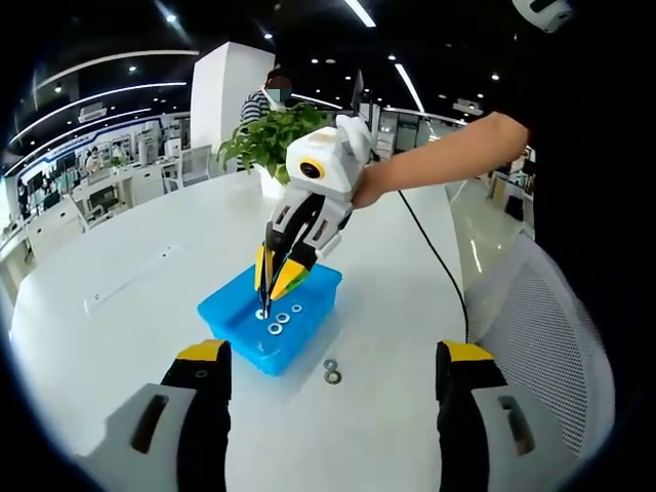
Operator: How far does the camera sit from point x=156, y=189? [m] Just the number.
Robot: 1.864
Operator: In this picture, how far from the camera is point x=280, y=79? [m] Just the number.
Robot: 1.249
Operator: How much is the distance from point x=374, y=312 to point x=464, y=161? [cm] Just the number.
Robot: 25.4
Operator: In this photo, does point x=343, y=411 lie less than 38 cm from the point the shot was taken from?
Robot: Yes.
